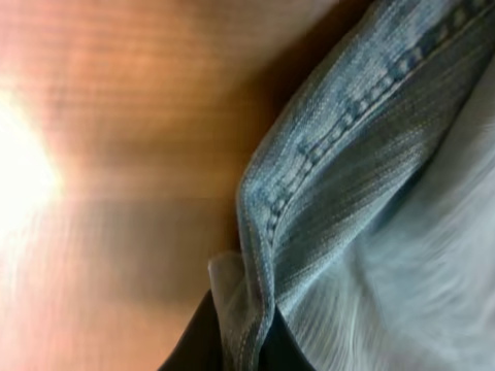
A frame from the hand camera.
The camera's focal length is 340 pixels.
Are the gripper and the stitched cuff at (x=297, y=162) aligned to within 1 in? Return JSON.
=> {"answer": false}
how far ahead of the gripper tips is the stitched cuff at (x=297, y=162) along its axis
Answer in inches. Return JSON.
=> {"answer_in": 0.4}
